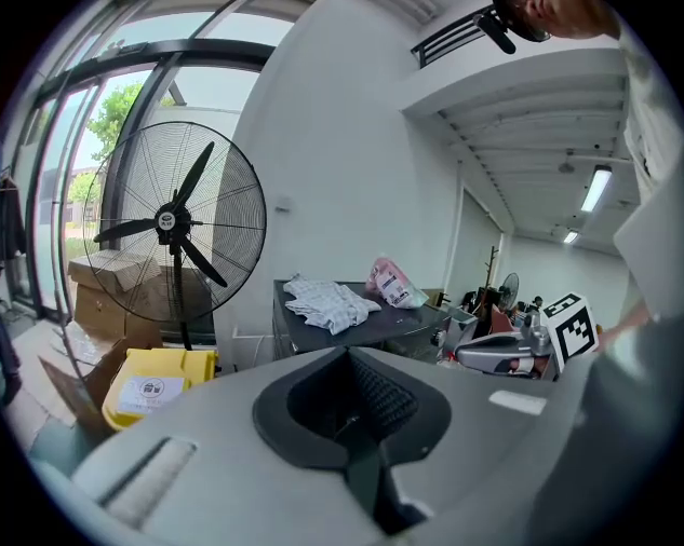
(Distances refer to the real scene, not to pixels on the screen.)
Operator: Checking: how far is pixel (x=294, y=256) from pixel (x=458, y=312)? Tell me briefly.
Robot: ~1902 mm
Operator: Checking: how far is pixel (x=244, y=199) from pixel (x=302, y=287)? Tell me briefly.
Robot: ~456 mm
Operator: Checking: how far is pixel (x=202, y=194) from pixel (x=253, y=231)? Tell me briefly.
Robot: ~262 mm
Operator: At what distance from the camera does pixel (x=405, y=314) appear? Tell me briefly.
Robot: Approximately 532 mm.
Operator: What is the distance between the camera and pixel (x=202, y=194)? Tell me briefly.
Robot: Estimated at 493 mm.
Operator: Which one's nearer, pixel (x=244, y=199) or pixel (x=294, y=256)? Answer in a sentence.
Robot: The closer one is pixel (x=244, y=199).
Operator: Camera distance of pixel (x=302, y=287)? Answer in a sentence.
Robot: The depth is 557 mm.
